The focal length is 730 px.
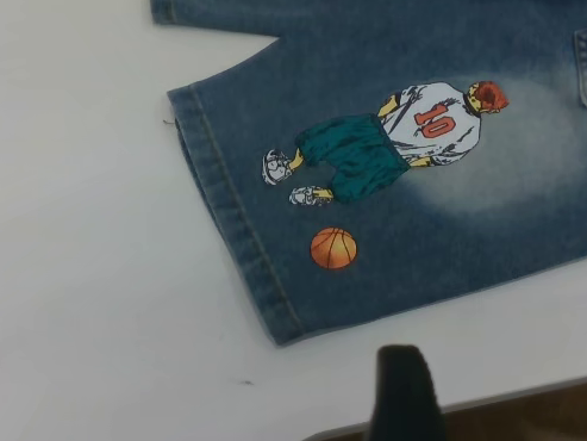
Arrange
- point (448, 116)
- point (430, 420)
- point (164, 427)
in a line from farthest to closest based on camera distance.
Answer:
point (448, 116), point (164, 427), point (430, 420)

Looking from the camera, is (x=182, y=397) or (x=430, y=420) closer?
(x=430, y=420)

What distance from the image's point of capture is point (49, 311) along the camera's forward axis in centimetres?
40.2

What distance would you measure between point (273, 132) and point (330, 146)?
38mm

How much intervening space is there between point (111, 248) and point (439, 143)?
210mm

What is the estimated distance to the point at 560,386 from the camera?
1.254ft

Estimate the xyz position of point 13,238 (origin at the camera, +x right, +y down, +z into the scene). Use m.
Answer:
(-0.161, 0.011, 0.426)

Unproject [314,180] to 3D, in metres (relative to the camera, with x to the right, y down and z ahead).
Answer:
(0.013, -0.024, 0.445)

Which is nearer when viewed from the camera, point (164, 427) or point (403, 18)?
point (164, 427)

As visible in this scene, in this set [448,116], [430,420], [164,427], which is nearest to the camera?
[430,420]

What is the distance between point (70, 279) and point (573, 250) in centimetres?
28.6

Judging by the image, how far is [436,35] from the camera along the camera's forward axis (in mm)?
499

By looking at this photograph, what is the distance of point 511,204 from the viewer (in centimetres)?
43.5

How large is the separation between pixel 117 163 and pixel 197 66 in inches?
3.57

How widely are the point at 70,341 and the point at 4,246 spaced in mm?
75

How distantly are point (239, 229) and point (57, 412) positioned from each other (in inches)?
5.48

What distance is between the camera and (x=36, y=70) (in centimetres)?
49.1

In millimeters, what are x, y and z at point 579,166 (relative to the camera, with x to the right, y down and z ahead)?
(175, -33, 448)

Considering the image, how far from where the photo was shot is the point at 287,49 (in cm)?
49.9

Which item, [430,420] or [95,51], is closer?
[430,420]

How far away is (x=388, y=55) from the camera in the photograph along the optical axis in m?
0.493

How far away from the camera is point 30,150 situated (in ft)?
1.502

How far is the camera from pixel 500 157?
45.2 cm
